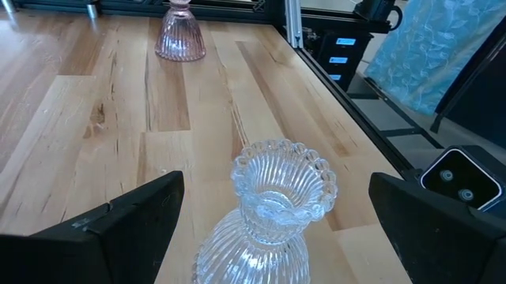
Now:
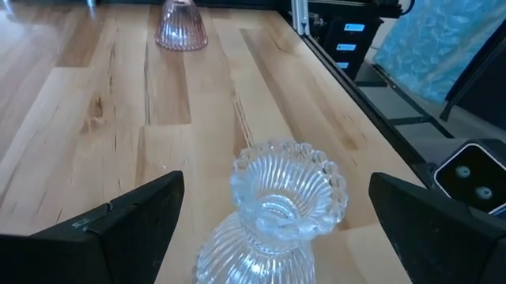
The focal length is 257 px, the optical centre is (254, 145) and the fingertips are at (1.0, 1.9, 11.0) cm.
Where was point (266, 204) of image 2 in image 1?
[263, 197]
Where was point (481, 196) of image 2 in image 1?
[464, 198]
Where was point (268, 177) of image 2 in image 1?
[265, 174]
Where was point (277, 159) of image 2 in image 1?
[274, 157]
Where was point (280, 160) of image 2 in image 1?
[276, 158]
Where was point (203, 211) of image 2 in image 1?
[202, 212]
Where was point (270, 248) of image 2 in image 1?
[268, 239]
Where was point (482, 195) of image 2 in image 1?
[464, 197]
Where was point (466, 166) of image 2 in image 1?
[449, 170]
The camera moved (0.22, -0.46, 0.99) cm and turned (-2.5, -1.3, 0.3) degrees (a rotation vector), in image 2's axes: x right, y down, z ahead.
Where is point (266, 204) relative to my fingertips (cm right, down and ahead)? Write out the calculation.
Match in image 1: (263, 197)
Lens distortion: small
Without the rotation = (263, 197) rotated by (2.5, 1.3, -0.3) degrees = (269, 185)
Parallax in y = 185 − 204 = -19 px
Pixels from centre = 185 − 145 = 40 px
Depth = (focal length × move down − pixels from centre × move ahead) ÷ parallax = (257 × (-0.46) − 40 × 0.99) ÷ (-19) = (-118.22 − 39.6) ÷ (-19) = -157.82 ÷ (-19) = 8.3 cm
Right of the camera = (x − centre x) × depth ÷ focal length = (266 − 254) × 8.3 ÷ 257 = 0.4 cm
Down from the camera = (y − centre y) × depth ÷ focal length = (204 − 145) × 8.3 ÷ 257 = 1.9 cm
Offset = (right, down, depth) − fingertips = (0.4, 1.9, 8.3) − (1.0, 1.9, 11.0) = (-0.6, 0.0, -2.7) cm
Between the fingers? yes
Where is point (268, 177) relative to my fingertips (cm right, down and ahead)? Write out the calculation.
Match in image 1: (265, 174)
Lens distortion: small
Without the rotation = (265, 174) rotated by (2.5, 1.3, -0.3) degrees = (271, 163)
Parallax in y = 163 − 177 = -14 px
Pixels from centre = 163 − 145 = 18 px
Depth = (focal length × move down − pixels from centre × move ahead) ÷ parallax = (257 × (-0.46) − 18 × 0.99) ÷ (-14) = (-118.22 − 17.82) ÷ (-14) = -136.04 ÷ (-14) = 9.7 cm
Right of the camera = (x − centre x) × depth ÷ focal length = (268 − 254) × 9.7 ÷ 257 = 0.5 cm
Down from the camera = (y − centre y) × depth ÷ focal length = (177 − 145) × 9.7 ÷ 257 = 1.2 cm
Offset = (right, down, depth) − fingertips = (0.5, 1.2, 9.7) − (1.0, 1.9, 11.0) = (-0.5, -0.7, -1.3) cm
Between the fingers? maybe
